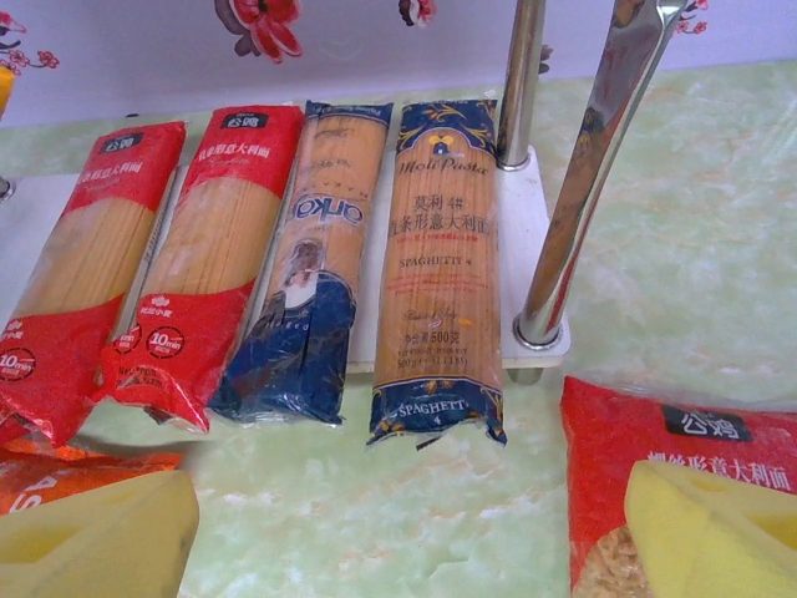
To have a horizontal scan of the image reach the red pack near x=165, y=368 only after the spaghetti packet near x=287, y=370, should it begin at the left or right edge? right
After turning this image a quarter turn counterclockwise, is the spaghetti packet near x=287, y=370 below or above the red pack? above
